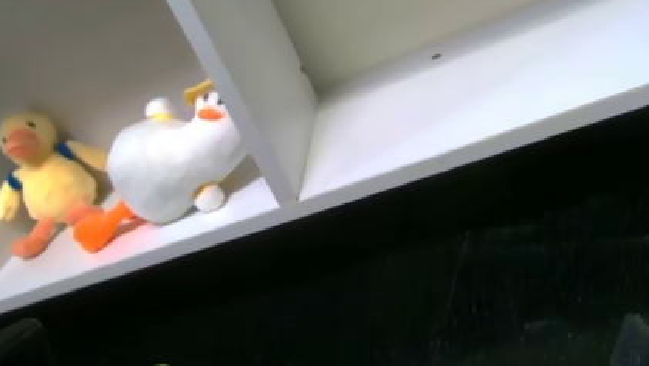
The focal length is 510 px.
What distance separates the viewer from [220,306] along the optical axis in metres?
0.42

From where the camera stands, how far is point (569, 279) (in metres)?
0.30

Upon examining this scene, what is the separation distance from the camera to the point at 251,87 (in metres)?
0.32

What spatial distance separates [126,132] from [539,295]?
0.29 m

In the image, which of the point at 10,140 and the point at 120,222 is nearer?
the point at 120,222

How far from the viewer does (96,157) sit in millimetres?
483

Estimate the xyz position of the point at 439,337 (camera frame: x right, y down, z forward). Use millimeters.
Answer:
(67, 90, 303)

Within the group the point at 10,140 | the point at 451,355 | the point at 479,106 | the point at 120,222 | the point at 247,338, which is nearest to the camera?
the point at 451,355

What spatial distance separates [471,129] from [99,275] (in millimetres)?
280

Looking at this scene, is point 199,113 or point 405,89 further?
point 405,89

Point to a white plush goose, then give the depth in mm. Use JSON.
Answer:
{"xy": [168, 162], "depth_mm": 343}

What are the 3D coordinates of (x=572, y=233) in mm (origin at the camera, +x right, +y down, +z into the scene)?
(156, 32, 330)

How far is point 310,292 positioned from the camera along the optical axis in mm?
386

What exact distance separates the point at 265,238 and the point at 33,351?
39.2 cm

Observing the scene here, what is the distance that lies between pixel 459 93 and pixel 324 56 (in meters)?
0.16

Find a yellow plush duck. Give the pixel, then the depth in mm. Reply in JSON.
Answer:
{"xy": [41, 182], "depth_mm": 447}

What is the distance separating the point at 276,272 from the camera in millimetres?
425

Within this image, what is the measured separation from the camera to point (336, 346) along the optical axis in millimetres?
329

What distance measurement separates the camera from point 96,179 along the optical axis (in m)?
0.49
